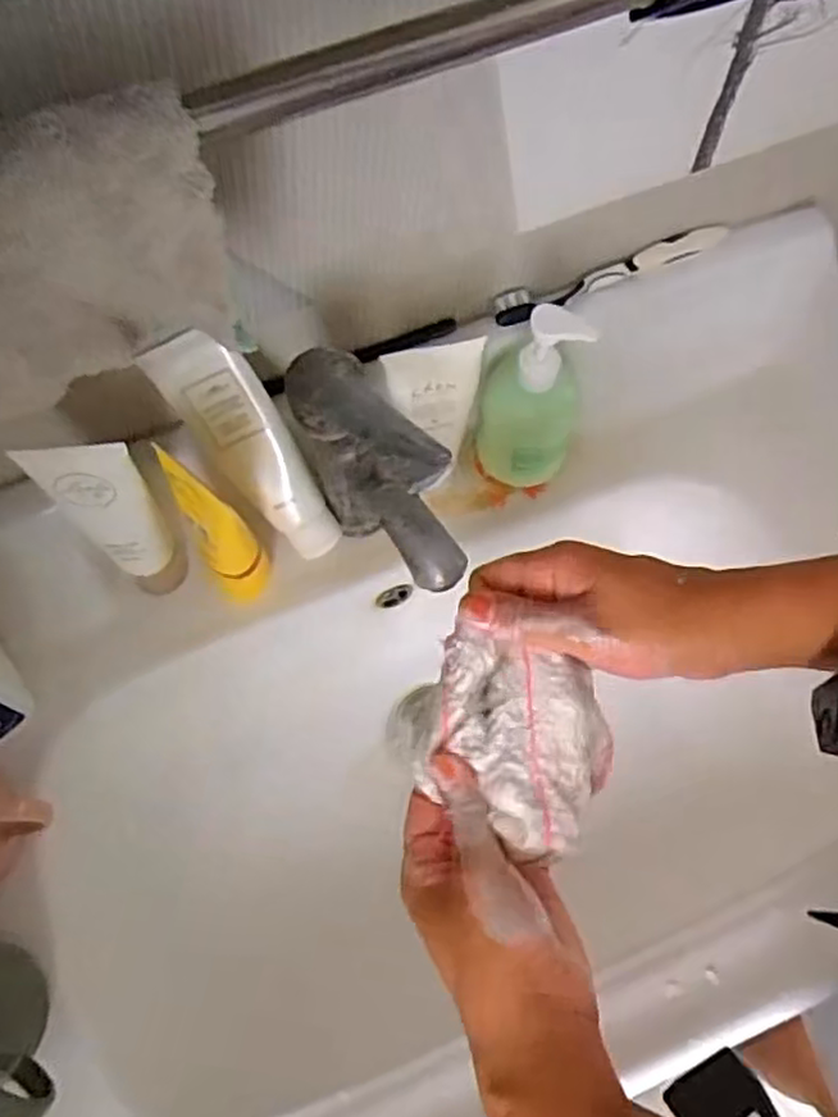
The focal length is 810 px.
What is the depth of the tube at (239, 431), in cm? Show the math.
Edge pixels: (170, 339), (328, 553)
Physical size across the view ≈ 17.3 cm
Size in the image = √((328 - 170)² + (553 - 339)²) = 266 px
Distance = focal length × physical size / size in the image = 810 × 17.3 / 266 = 52.7 cm
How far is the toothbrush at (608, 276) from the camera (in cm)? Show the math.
Edge pixels: (494, 315), (726, 235)
Physical size across the view ≈ 17.4 cm
Size in the image = √((726 - 494)² + (315 - 235)²) = 245 px
Distance = focal length × physical size / size in the image = 810 × 17.4 / 245 = 57.5 cm
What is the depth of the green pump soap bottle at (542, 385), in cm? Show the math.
Edge pixels: (553, 304), (509, 488)
Physical size across the view ≈ 12.5 cm
Size in the image = √((553 - 509)² + (488 - 304)²) = 189 px
Distance = focal length × physical size / size in the image = 810 × 12.5 / 189 = 53.6 cm
